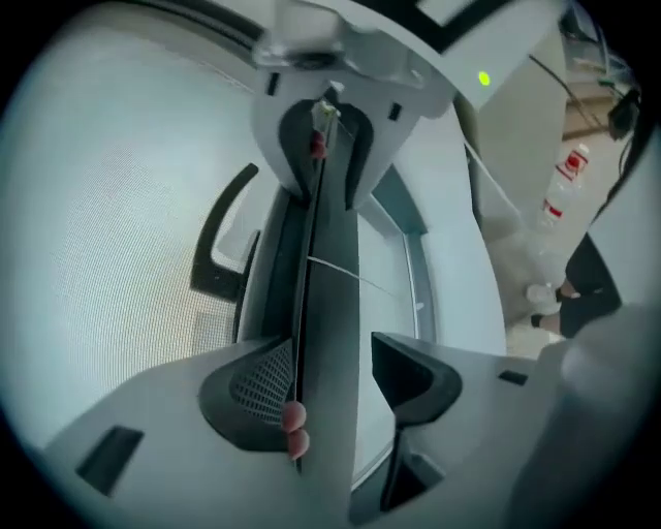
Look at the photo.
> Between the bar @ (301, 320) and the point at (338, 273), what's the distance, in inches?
Somewhere around 2.0 inches.
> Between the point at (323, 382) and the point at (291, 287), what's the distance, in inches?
Somewhere around 3.0 inches.
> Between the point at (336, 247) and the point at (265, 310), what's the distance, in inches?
Somewhere around 3.2 inches.
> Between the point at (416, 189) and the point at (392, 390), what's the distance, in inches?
Somewhere around 25.7 inches.
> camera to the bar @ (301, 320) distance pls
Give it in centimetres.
It's 9.9 centimetres away.
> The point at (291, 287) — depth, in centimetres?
Close to 10.3 centimetres.
